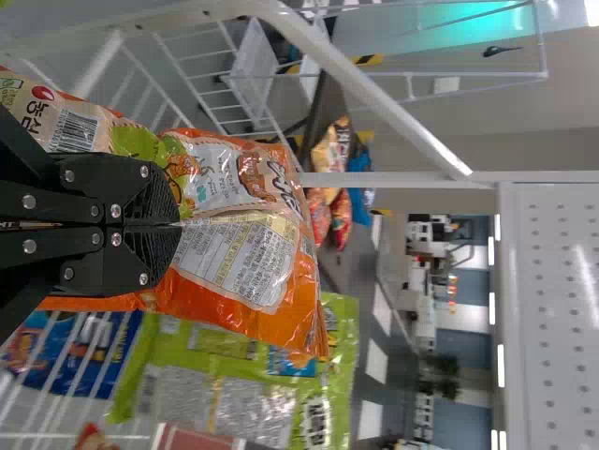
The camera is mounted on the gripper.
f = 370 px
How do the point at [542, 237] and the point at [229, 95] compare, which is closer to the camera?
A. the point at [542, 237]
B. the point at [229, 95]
A
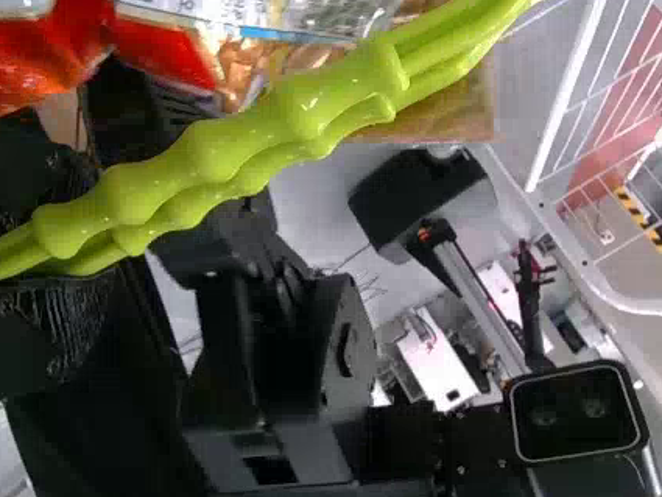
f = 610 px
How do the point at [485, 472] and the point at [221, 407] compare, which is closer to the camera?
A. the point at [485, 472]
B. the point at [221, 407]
B
